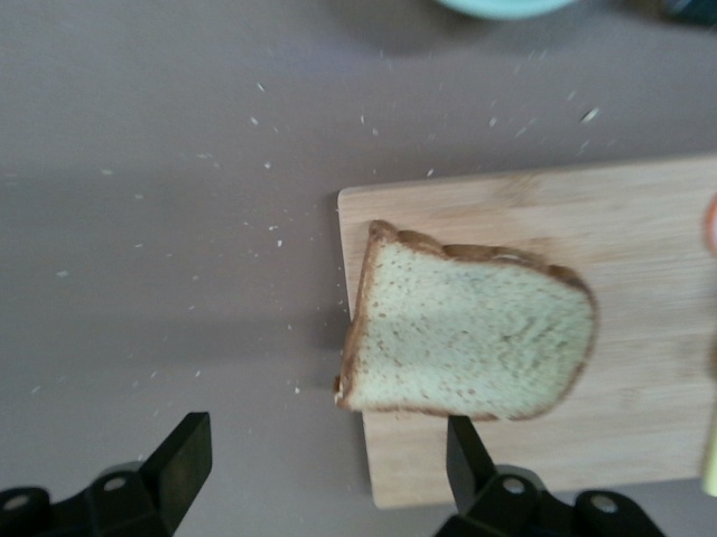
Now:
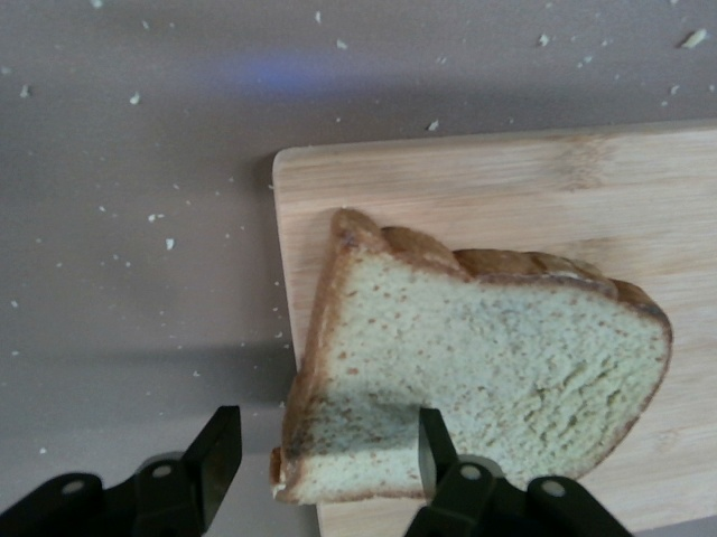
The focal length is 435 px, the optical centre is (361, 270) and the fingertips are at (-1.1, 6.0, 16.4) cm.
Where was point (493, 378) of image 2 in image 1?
[471, 325]
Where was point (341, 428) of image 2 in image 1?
[376, 354]
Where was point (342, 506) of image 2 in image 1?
[380, 422]
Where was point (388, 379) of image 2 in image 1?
[404, 322]
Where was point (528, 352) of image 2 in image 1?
[492, 308]
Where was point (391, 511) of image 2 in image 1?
[416, 437]
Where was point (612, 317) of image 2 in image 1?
[546, 285]
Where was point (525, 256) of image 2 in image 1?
[489, 248]
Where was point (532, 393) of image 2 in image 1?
[500, 338]
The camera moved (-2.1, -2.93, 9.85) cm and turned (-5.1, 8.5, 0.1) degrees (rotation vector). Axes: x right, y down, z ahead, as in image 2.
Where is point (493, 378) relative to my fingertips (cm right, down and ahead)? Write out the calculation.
In image 1: (471, 325)
Lens distortion: small
With the camera's turn undone = (471, 325) rotated by (5.1, -8.5, -0.1) degrees = (404, 285)
Parallax in y = 285 - 378 = -93 px
Pixels from centre = 285 - 270 = 15 px
Depth = (focal length * move down - pixels from centre * move ahead) / parallax = (435 * (-2.93) - 15 * 9.85) / (-93) = (-1274.55 - 147.75) / (-93) = -1422.3 / (-93) = 15.3 cm
Right of the camera = (x - centre x) * depth / focal length = (493 - 361) * 15.3 / 435 = 4.6 cm
Down from the camera = (y - centre y) * depth / focal length = (378 - 270) * 15.3 / 435 = 3.8 cm
Offset = (right, down, depth) - fingertips = (4.6, 3.8, 15.3) - (-1.1, 6.0, 16.4) = (5.7, -2.2, -1.1) cm
Between the fingers? no
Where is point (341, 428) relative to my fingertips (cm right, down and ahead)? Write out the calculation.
In image 1: (376, 354)
Lens distortion: small
With the camera's turn undone = (376, 354) rotated by (5.1, -8.5, -0.1) degrees = (312, 315)
Parallax in y = 315 - 428 = -113 px
Pixels from centre = 315 - 270 = 45 px
Depth = (focal length * move down - pixels from centre * move ahead) / parallax = (435 * (-2.93) - 45 * 9.85) / (-113) = (-1274.55 - 443.25) / (-113) = -1717.8 / (-113) = 15.2 cm
Right of the camera = (x - centre x) * depth / focal length = (341 - 361) * 15.2 / 435 = -0.7 cm
Down from the camera = (y - centre y) * depth / focal length = (428 - 270) * 15.2 / 435 = 5.5 cm
Offset = (right, down, depth) - fingertips = (-0.7, 5.5, 15.2) - (-1.1, 6.0, 16.4) = (0.4, -0.5, -1.2) cm
Between the fingers? yes
